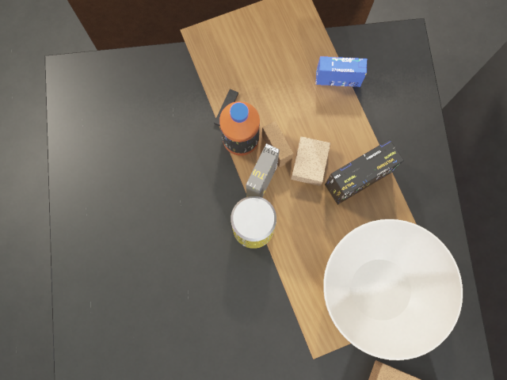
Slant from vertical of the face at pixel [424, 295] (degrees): 49°
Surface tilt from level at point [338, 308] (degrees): 50°
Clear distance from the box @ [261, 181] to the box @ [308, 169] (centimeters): 3.0 cm
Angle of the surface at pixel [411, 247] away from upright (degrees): 41°
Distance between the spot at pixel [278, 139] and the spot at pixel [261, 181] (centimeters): 12.2 cm
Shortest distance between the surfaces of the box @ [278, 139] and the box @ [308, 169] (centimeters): 0.6 cm
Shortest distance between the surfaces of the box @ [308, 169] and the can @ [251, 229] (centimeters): 7.6 cm
